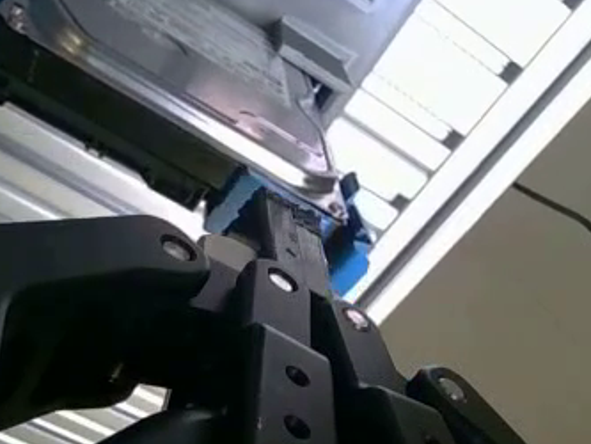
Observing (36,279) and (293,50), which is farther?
(293,50)

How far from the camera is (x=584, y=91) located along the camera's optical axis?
336 mm

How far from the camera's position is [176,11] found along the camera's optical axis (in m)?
0.23

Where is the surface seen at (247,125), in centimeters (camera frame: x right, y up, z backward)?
(-1.2, 2.4, -18.1)

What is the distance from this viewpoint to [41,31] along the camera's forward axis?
15.9 centimetres

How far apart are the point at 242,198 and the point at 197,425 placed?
0.309ft

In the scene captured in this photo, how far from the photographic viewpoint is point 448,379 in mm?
121

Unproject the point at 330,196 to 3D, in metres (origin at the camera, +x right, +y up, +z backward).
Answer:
(0.009, 0.006, -0.184)

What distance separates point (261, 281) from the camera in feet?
0.38

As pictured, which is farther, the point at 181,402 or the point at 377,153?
the point at 377,153

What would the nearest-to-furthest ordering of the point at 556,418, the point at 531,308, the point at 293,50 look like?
the point at 293,50
the point at 531,308
the point at 556,418

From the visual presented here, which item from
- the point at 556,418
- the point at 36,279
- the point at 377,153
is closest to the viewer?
the point at 36,279

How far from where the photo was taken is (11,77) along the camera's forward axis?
0.521 feet

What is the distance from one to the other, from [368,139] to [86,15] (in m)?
0.19

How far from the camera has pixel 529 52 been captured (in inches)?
12.82

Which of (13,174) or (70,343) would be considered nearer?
(70,343)

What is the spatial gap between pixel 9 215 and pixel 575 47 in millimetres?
280

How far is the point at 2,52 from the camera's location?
0.16m

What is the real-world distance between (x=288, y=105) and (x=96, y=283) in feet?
0.44

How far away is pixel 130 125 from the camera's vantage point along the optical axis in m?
0.17

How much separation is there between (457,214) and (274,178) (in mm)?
208

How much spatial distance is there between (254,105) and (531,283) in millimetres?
886

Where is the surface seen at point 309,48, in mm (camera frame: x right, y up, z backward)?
(5, 70, -290)
